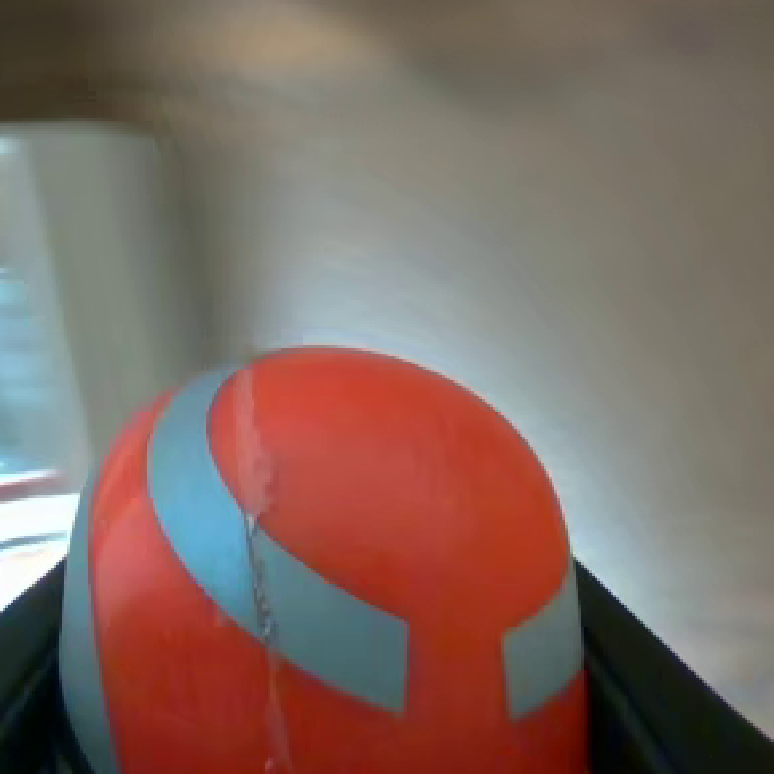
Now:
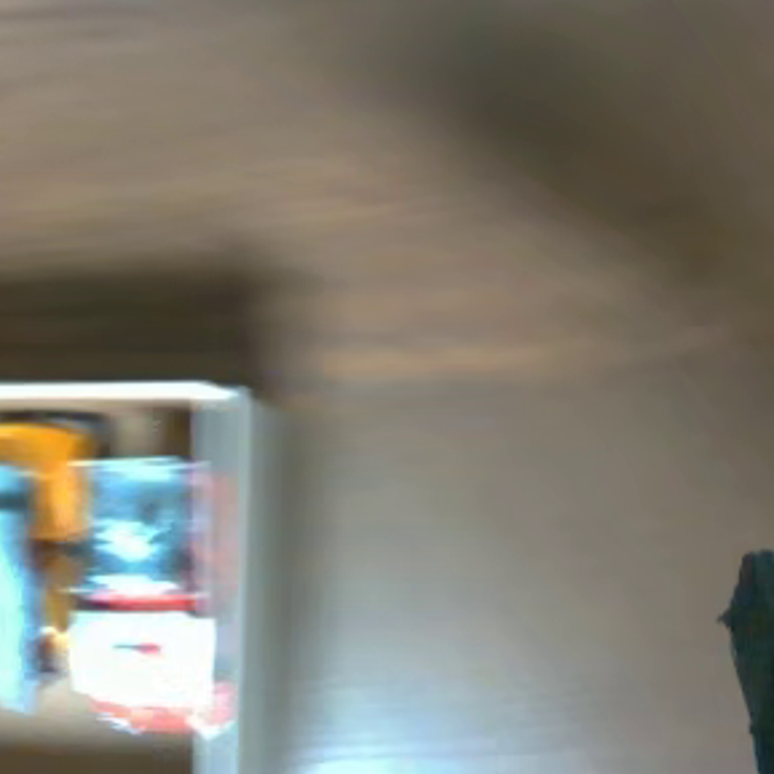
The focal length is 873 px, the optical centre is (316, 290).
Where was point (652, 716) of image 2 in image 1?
[727, 529]
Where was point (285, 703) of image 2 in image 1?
hidden
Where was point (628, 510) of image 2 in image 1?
[713, 257]
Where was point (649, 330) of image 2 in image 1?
out of view
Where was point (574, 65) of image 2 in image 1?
out of view
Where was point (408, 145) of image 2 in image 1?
out of view
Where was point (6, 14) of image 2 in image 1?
out of view
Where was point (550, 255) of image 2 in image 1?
out of view
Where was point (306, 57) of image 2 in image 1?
out of view
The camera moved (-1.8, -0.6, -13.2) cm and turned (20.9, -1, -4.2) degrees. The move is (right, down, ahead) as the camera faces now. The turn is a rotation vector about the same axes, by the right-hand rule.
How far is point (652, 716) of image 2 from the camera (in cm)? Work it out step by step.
Match in image 1: (727, 529)
Lens distortion: small
With the camera's turn undone = (727, 529) rotated by (-20.9, 1, 4.2) degrees = (797, 974)
Parallax in y = 974 − 716 = 258 px
Pixels from centre = 974 − 290 = 684 px
Depth = (focal length × move down − pixels from centre × move ahead) / parallax = (873 × (-0.6) − 684 × (-13.2)) / 258 = (-523.8 − (-9028.8)) / 258 = 8505 / 258 = 33.0 cm
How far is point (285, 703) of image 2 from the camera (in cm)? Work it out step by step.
Match in image 1: hidden, so can't triangulate
Estimated depth ≈ 34.7 cm
